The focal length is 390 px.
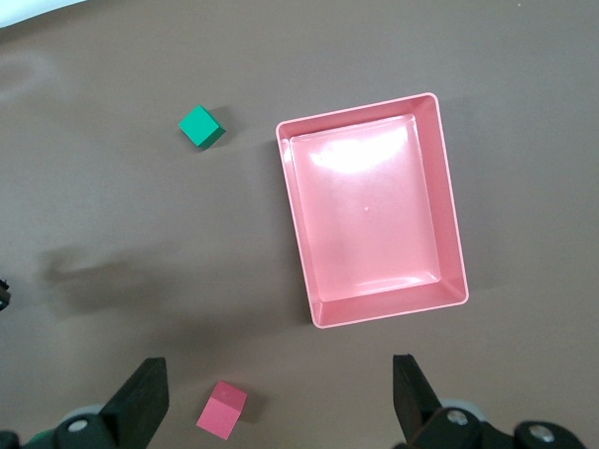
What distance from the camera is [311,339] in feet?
2.30

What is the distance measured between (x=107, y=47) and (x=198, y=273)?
426 millimetres

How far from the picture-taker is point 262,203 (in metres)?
0.68

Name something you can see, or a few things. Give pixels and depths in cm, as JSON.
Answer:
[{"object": "red cube", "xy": [221, 410], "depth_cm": 66.4}, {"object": "pink bin", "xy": [370, 207], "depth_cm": 66.7}, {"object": "green cube", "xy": [199, 127], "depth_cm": 62.1}]

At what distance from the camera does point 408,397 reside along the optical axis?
126 mm

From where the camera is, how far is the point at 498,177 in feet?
2.13

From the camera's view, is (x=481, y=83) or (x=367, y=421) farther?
(x=367, y=421)

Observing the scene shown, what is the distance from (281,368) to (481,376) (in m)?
0.36

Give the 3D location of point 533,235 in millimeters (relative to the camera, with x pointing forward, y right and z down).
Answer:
(657, 406, 19)

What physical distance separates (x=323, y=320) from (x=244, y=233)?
0.21 metres

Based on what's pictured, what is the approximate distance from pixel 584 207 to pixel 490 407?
395 millimetres

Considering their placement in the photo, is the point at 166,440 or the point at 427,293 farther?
the point at 166,440

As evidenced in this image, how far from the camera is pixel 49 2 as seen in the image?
0.65 meters

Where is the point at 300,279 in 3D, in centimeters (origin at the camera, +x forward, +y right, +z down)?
(68.9, 0.3, 9.7)

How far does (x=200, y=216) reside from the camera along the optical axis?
687mm

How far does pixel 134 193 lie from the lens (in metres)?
0.69

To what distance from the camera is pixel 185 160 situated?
678 millimetres
